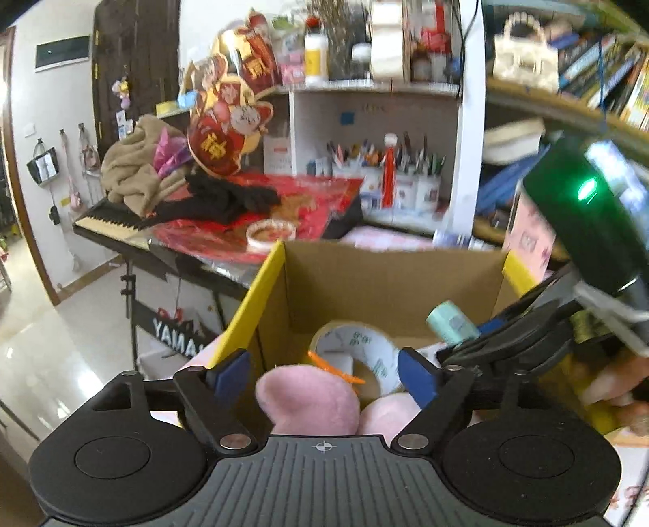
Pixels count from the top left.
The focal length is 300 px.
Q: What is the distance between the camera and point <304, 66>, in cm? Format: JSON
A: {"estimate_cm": 58.5}
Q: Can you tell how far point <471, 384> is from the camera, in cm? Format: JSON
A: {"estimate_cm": 8.4}
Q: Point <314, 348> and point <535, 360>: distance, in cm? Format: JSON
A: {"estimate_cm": 15.8}
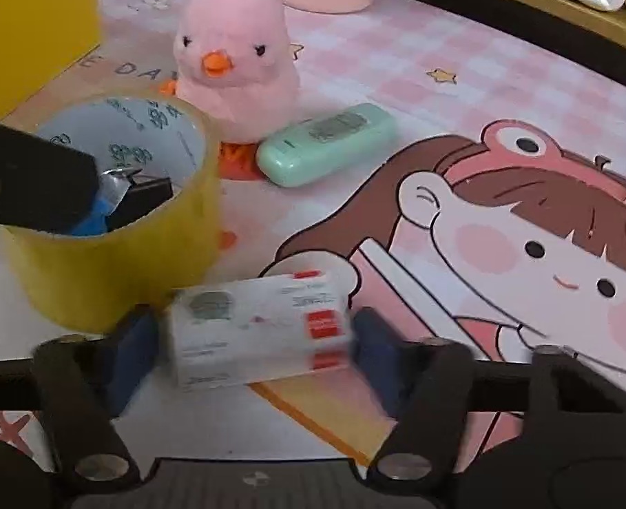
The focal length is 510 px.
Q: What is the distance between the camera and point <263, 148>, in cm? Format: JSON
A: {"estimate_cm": 21.2}
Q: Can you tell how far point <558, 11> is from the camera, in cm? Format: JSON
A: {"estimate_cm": 35.8}
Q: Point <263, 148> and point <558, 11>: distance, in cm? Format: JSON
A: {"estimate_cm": 31.1}
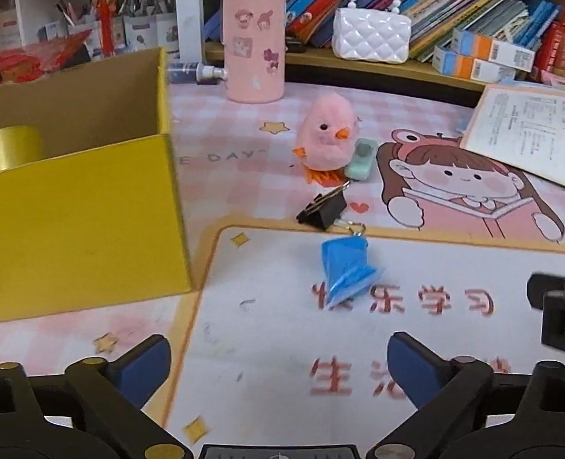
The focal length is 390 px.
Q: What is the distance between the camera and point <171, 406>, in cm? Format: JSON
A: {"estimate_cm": 19.7}
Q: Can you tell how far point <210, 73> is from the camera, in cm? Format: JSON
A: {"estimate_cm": 58.0}
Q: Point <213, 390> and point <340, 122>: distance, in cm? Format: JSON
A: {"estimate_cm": 23.5}
